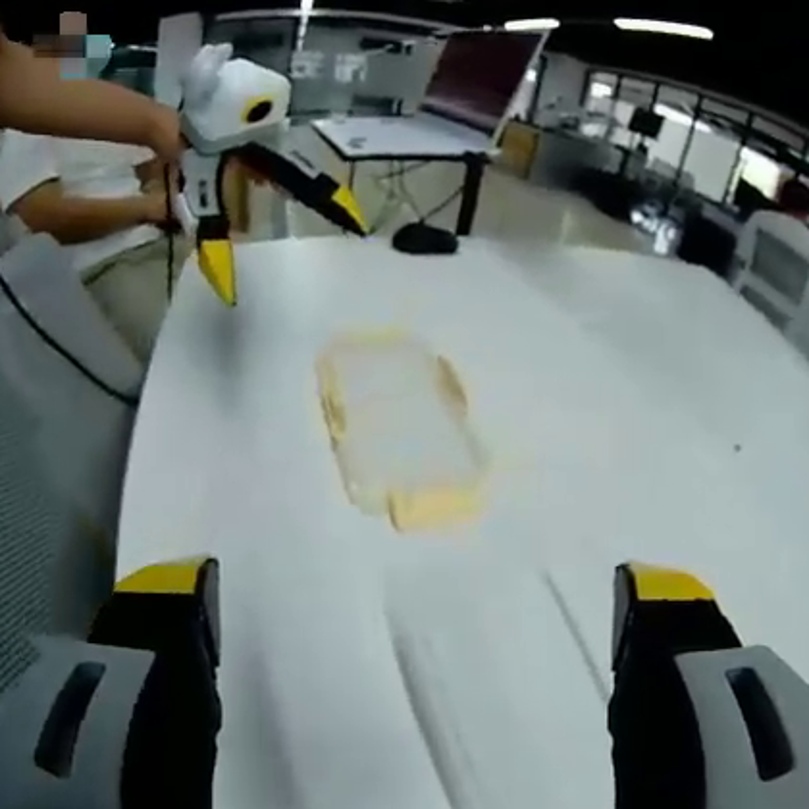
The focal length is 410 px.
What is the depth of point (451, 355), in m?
0.397
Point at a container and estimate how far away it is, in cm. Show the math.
Location: (395, 424)
Edges: (331, 446), (468, 412)
Size in pixels = √((468 − 331)² + (446 − 412)²) = 141 px
Physical size ≈ 11.6 cm
Depth = focal length × physical size / size in pixels = 410 × 11.6 / 141 = 33.7 cm
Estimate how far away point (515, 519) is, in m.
0.269
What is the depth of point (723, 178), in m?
3.402
